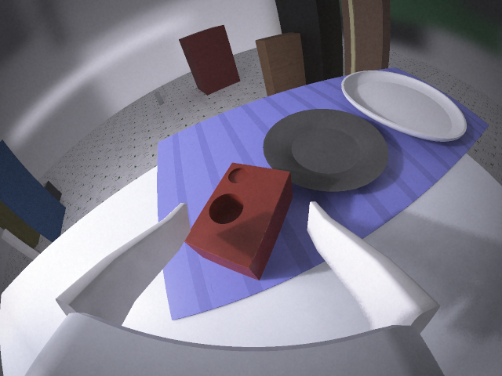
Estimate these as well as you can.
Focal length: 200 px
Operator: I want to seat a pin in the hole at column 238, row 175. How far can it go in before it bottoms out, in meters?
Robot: About 0.003 metres.
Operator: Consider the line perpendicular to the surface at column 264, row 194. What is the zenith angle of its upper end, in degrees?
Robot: About 0°.
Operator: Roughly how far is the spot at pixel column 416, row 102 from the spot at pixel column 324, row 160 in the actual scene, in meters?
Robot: About 0.272 metres.
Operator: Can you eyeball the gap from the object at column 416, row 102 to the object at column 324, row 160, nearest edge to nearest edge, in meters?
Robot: About 0.013 metres.
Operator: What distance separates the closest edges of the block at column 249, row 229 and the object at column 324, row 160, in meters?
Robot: About 0.005 metres.
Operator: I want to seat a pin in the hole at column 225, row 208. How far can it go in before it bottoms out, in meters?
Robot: About 0.022 metres.
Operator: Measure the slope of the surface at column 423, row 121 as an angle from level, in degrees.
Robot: About 0°.
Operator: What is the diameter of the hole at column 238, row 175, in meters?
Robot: About 0.020 metres.
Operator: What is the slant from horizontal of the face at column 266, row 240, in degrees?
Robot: About 89°.
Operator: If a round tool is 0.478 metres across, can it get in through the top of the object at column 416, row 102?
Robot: Nope.
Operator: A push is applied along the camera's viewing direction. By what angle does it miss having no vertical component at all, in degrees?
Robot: About 49°.
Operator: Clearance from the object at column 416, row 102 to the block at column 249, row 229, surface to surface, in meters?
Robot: About 0.171 metres.
